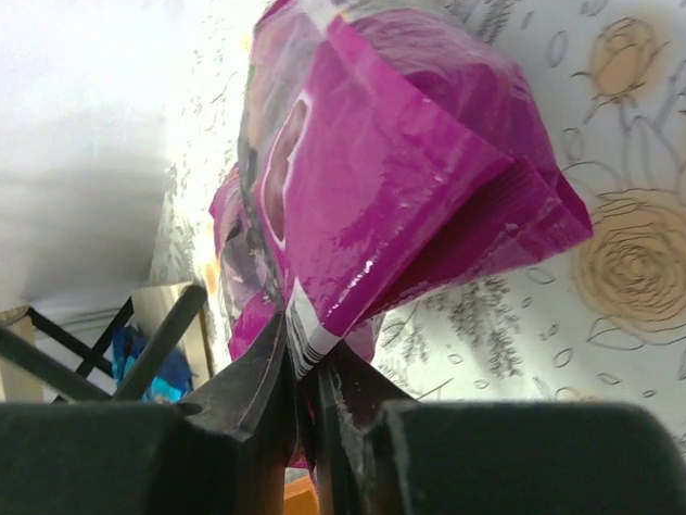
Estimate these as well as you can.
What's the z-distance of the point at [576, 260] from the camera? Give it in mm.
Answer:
150mm
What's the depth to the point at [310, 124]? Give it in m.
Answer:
0.107m
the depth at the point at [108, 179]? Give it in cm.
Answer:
61.1cm
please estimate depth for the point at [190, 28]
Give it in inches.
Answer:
17.4in
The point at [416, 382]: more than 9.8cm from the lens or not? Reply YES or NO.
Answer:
YES
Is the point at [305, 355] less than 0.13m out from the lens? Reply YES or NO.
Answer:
YES
